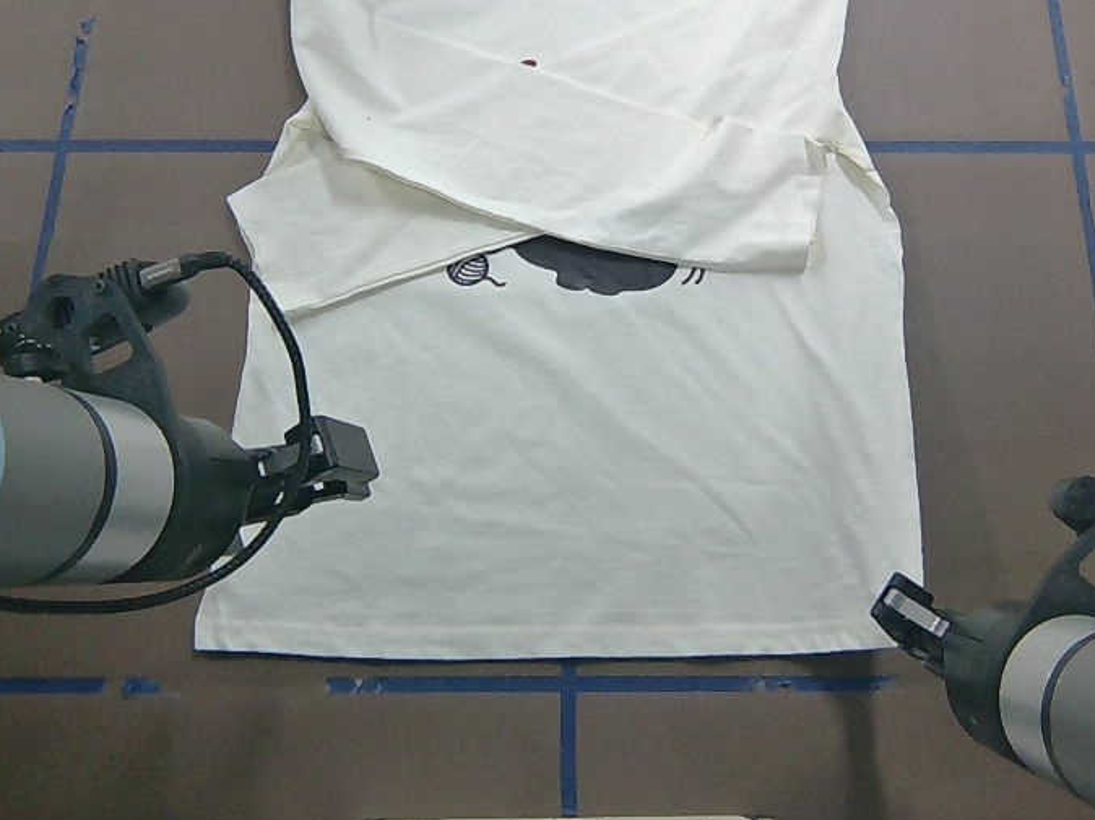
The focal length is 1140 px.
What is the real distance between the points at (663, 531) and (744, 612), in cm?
7.7
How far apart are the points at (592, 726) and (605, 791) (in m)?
0.040
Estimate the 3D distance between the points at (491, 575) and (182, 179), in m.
0.394
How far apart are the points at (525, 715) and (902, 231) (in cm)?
44.4
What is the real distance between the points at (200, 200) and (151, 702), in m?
0.366
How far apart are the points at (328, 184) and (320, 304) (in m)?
0.099
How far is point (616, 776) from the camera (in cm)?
73.8
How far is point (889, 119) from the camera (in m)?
0.908
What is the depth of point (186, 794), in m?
0.732
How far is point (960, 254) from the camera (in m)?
0.870
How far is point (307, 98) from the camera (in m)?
0.896
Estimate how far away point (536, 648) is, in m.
0.762
